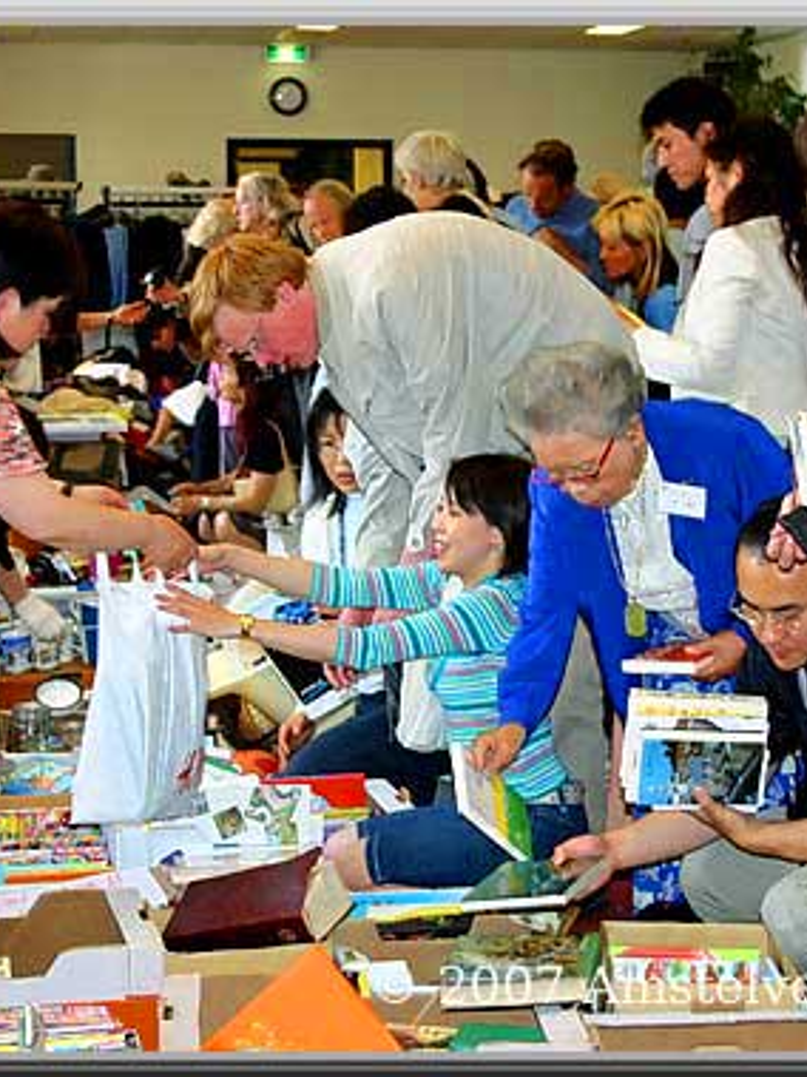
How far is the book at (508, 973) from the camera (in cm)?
274.4
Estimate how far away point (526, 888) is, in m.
3.072
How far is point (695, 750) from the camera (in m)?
2.961
